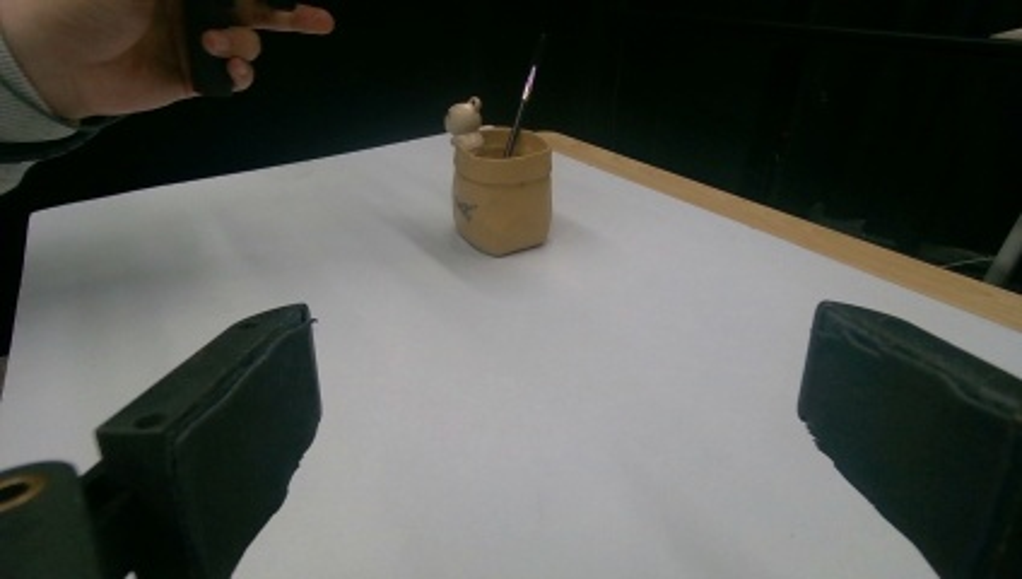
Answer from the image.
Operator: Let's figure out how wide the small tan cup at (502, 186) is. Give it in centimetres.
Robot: 7.2 centimetres
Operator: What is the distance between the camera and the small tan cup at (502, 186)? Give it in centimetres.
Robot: 37.0 centimetres
